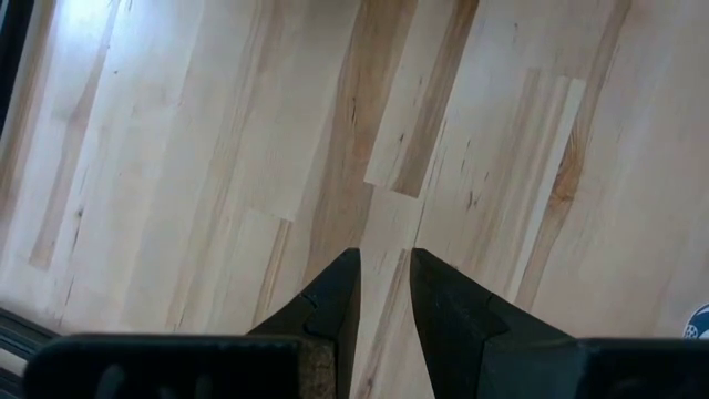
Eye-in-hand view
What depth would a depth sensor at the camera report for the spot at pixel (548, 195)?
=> ~25.2 cm
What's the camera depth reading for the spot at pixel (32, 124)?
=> ~34.2 cm
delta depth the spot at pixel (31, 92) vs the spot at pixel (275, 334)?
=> ~28.4 cm
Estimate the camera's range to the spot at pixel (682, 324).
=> ~23.5 cm
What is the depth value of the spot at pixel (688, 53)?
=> ~23.6 cm
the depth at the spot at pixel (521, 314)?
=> ~6.7 cm
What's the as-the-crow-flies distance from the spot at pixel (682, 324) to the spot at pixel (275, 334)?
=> ~29.5 cm
